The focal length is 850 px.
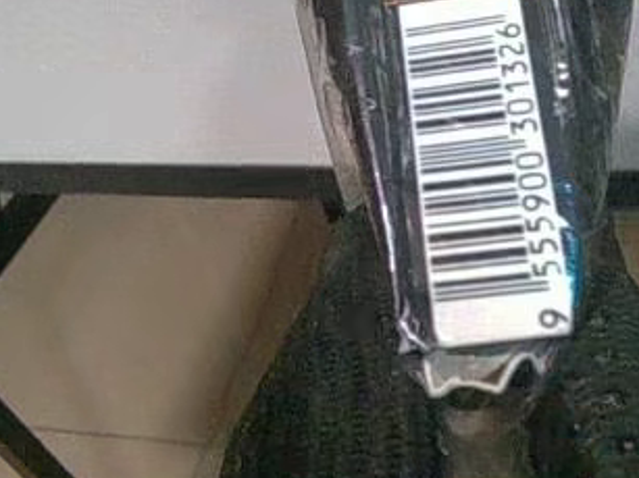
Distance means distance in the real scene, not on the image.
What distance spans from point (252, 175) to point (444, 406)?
199 mm

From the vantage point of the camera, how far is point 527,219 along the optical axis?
65mm

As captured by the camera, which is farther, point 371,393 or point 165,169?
point 165,169

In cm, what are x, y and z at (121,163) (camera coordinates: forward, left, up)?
(28.0, 6.4, 2.5)

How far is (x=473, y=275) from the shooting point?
0.064 m

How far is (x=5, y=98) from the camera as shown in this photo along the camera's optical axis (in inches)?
13.11

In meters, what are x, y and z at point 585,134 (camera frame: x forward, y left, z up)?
(0.067, -0.022, 0.008)

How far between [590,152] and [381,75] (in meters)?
0.018

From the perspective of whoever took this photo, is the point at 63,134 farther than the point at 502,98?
Yes

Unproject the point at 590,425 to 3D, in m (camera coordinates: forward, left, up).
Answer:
(0.061, -0.020, -0.013)

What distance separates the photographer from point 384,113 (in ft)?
0.229

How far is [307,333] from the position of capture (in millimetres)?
73

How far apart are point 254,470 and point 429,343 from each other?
16 millimetres

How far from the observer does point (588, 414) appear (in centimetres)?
6.1

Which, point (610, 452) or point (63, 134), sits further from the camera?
point (63, 134)

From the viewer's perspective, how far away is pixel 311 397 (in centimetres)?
6.7

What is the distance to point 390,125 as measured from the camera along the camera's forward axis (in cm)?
6.9

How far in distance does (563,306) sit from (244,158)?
8.06 inches

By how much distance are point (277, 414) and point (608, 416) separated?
25 millimetres

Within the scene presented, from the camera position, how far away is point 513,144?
66mm

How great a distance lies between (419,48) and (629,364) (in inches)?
1.20
